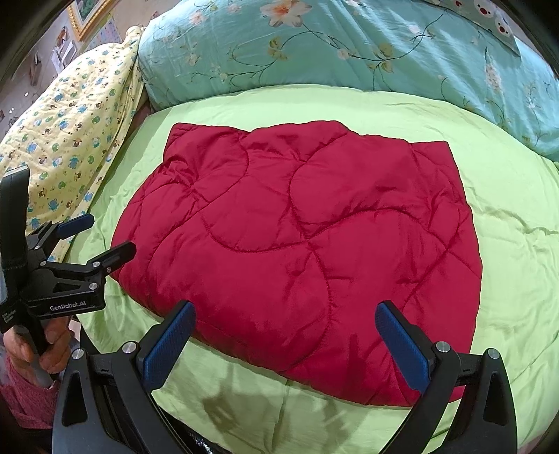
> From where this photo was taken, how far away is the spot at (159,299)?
0.200 m
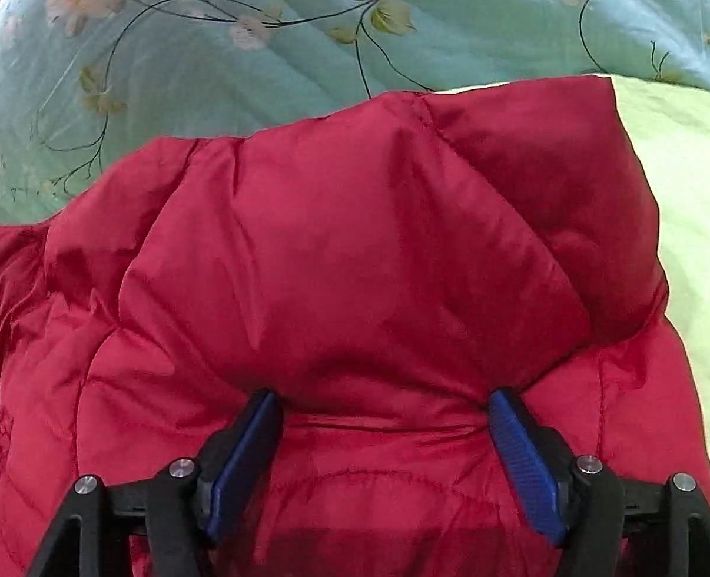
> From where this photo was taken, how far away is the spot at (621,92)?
0.182 m
